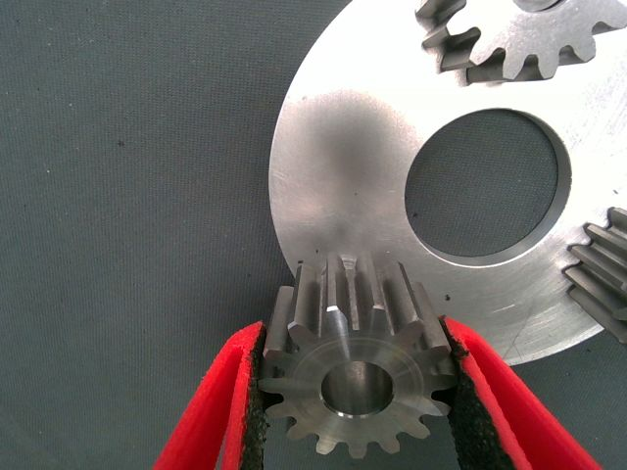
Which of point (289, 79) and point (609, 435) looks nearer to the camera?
point (289, 79)

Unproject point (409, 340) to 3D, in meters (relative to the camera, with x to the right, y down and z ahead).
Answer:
(0.019, 0.020, 0.076)

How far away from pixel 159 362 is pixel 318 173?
0.108 m

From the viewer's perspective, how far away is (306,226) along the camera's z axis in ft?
0.408

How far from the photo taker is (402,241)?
0.124 meters

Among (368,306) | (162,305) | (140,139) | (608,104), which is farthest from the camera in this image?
(162,305)

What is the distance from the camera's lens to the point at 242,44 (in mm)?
113

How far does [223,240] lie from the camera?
13.7 centimetres

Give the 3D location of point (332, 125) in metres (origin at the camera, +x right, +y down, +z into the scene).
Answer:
(0.005, -0.035, 0.112)

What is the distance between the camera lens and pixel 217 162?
12.6 cm

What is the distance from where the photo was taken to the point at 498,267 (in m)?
0.126

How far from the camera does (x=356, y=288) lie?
87 mm

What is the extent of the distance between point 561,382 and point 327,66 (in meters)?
0.147

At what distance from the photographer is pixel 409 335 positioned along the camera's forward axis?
0.075m

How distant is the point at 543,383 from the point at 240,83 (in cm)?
15.8

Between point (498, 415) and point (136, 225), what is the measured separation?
0.127 meters

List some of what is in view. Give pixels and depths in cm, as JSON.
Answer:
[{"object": "silver planetary gear", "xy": [357, 378], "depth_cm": 8.6}, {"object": "shiny round carrier disc", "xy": [342, 166], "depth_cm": 11.7}]

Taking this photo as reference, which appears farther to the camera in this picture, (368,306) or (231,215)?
(231,215)
